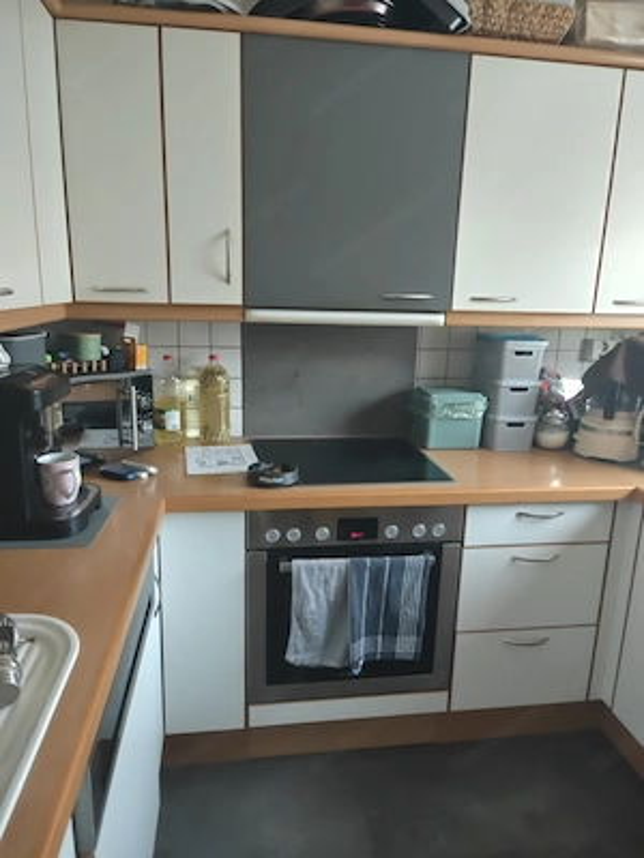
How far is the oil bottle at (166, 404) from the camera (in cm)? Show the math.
Opposite edges: (167, 353), (168, 443)
Actual size ~ 29.9 cm
Size in the image = sqrt((168 - 167)**2 + (443 - 353)**2) = 90 px
Focal length ~ 570 px
Depth = focal length * actual size / size in the image = 570 * 29.9 / 90 = 189.4 cm
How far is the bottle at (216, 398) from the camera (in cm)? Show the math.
Opposite edges: (213, 353), (215, 443)
Actual size ~ 30.8 cm
Size in the image = sqrt((215 - 213)**2 + (443 - 353)**2) = 90 px
Depth = focal length * actual size / size in the image = 570 * 30.8 / 90 = 195.1 cm
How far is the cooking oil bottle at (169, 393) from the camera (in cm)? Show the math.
Opposite edges: (167, 353), (168, 443)
Actual size ~ 29.9 cm
Size in the image = sqrt((168 - 167)**2 + (443 - 353)**2) = 90 px
Depth = focal length * actual size / size in the image = 570 * 29.9 / 90 = 189.4 cm
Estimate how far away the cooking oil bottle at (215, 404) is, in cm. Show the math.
Opposite edges: (213, 353), (215, 443)
Actual size ~ 30.8 cm
Size in the image = sqrt((215 - 213)**2 + (443 - 353)**2) = 90 px
Depth = focal length * actual size / size in the image = 570 * 30.8 / 90 = 195.1 cm
